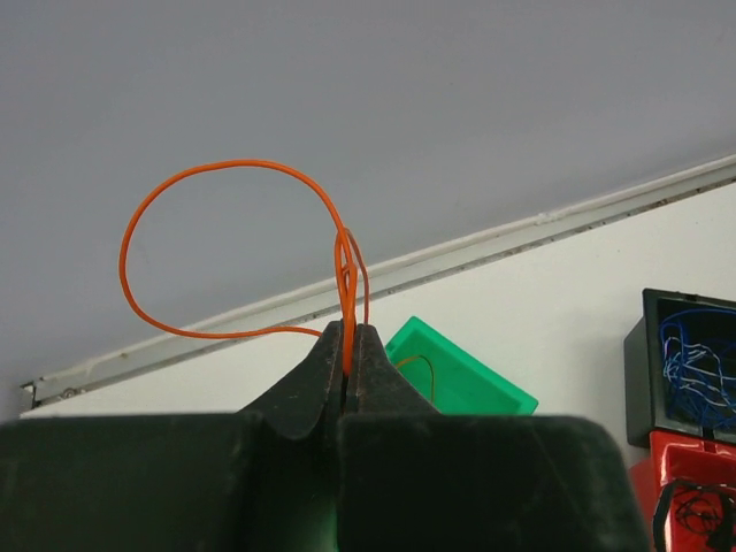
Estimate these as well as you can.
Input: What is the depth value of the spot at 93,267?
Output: Approximately 39.5 cm.
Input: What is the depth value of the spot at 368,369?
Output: Approximately 10.0 cm.
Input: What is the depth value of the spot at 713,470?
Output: Approximately 30.7 cm.
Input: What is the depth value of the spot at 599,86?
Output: Approximately 40.2 cm.
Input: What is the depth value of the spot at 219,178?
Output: Approximately 36.1 cm.
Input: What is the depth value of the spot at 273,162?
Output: Approximately 35.8 cm.
